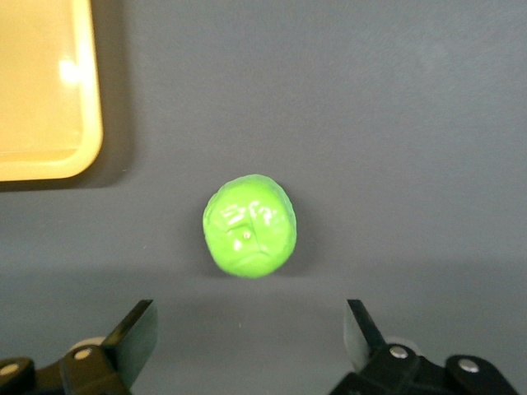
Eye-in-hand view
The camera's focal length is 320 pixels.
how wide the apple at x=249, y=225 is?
Approximately 6.6 cm
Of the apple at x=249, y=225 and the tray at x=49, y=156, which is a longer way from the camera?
The tray
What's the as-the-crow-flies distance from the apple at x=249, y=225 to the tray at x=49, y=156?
Approximately 18.8 cm
